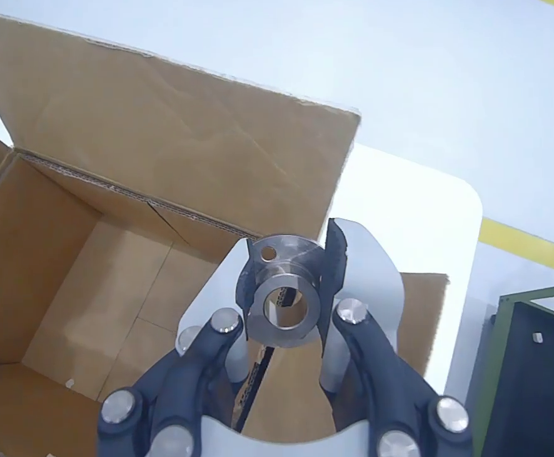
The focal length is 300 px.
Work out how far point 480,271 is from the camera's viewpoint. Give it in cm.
101.6cm.

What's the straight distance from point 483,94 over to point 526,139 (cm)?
26.8cm.

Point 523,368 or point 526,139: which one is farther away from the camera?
Point 526,139.

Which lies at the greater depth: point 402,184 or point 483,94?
Point 483,94.

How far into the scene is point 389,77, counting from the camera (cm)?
128.2cm.

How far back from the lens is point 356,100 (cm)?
124.7cm.

